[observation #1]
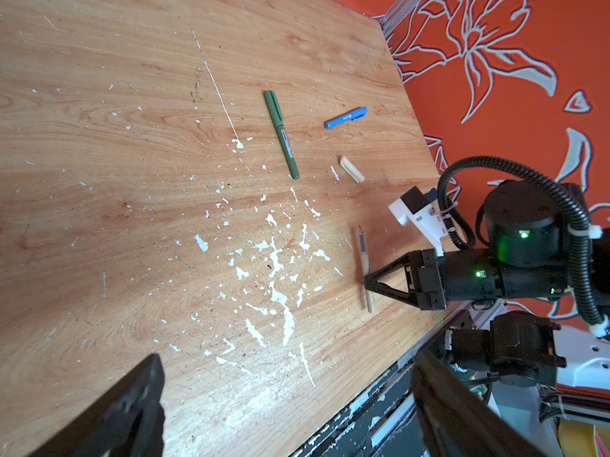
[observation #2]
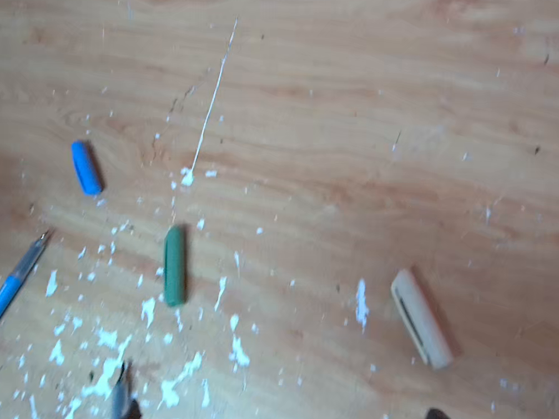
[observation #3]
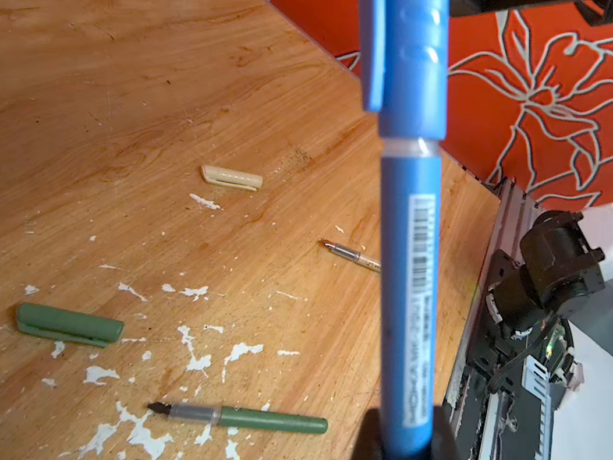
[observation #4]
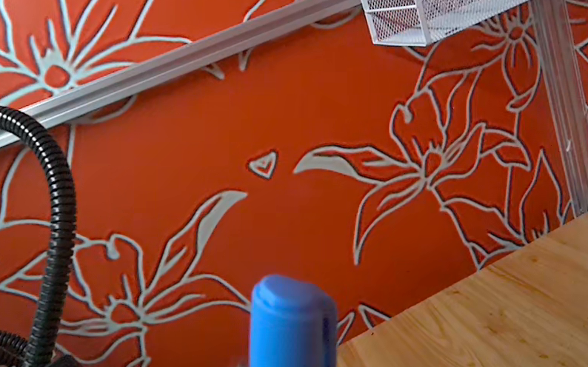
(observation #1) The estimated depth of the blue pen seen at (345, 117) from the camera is forty-nine centimetres.
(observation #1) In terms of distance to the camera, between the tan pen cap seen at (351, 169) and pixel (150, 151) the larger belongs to the tan pen cap seen at (351, 169).
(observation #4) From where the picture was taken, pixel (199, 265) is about sixty-nine centimetres away.
